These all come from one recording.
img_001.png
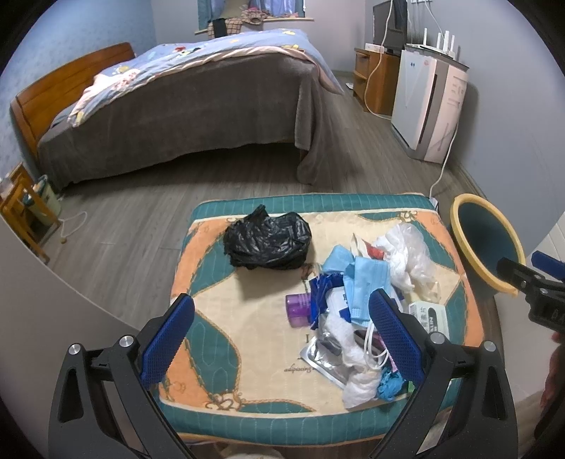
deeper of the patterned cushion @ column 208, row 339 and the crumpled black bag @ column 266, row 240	The crumpled black bag
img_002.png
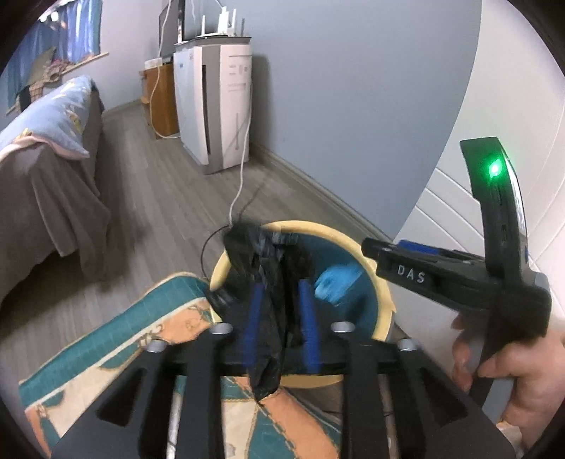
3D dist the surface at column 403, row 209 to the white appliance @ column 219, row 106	759 mm
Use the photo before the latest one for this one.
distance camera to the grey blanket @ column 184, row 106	669 mm
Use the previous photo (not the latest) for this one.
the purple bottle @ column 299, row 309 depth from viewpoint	274 mm
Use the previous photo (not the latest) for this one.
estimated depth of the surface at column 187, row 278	331 mm
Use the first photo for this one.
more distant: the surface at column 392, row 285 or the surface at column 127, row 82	The surface at column 127, row 82
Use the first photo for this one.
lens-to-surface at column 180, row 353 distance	253 mm
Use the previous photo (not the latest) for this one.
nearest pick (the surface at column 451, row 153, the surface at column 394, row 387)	The surface at column 394, row 387
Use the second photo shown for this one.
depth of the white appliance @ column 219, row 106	725 mm
